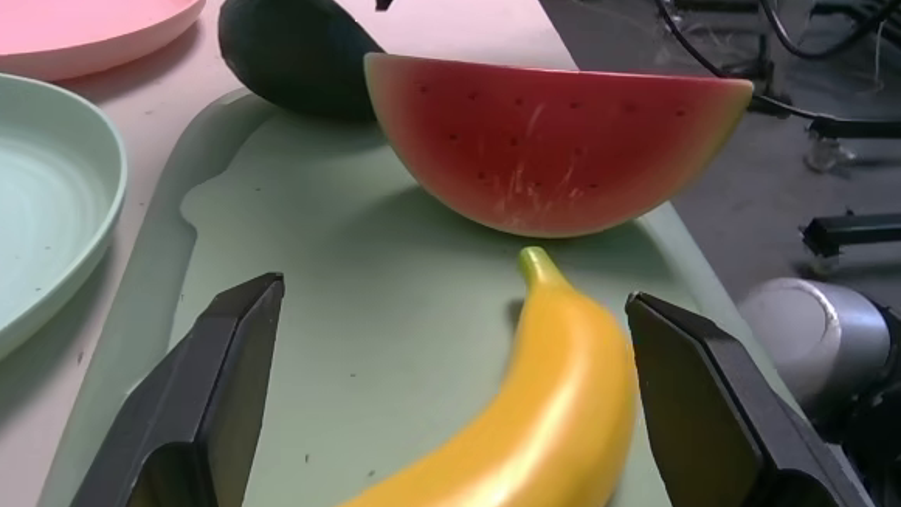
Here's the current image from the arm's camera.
> How do the green plate at (17, 162) and the watermelon wedge compare, which is closer to the camera?
the watermelon wedge
> Judging by the image, how wide do you think the watermelon wedge is?
approximately 0.062 m
> How far does the dark green avocado lie from the point of view of this shot?
approximately 0.274 m
